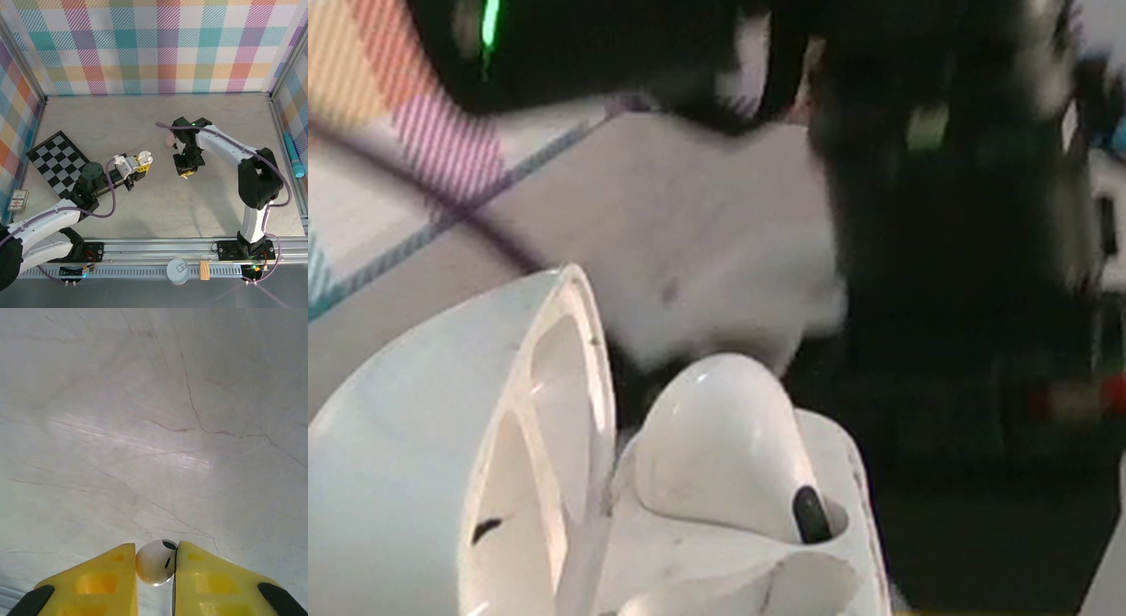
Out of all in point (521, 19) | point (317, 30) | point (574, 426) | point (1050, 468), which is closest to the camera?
point (574, 426)

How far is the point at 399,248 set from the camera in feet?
2.427

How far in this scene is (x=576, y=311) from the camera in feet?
0.286

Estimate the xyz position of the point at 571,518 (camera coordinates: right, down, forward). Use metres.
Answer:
(-0.011, 0.015, 0.076)

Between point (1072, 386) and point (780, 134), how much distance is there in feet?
1.966

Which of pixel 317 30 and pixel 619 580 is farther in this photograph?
pixel 317 30

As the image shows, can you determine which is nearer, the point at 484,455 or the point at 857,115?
the point at 484,455

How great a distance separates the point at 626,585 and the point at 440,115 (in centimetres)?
73.1

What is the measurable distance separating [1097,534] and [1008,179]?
75 millimetres

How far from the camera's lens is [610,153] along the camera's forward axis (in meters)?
0.798

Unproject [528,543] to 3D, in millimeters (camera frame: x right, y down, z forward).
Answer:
(-12, 15, 68)

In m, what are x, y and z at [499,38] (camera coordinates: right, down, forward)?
(-0.040, -0.049, 0.189)

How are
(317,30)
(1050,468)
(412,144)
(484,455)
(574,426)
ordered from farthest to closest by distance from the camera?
(412,144)
(317,30)
(1050,468)
(574,426)
(484,455)

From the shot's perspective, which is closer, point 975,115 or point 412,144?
point 975,115

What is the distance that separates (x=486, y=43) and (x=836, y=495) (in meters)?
0.136

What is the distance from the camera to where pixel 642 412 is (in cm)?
24.4

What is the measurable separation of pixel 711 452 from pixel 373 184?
2.251 ft

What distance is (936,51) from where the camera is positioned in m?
0.189

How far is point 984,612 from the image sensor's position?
22.7 centimetres

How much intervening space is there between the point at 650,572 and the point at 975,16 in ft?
0.469

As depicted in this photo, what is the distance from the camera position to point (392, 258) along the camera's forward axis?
73.3 centimetres

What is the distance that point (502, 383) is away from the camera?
0.216 feet

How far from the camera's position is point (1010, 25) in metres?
0.185
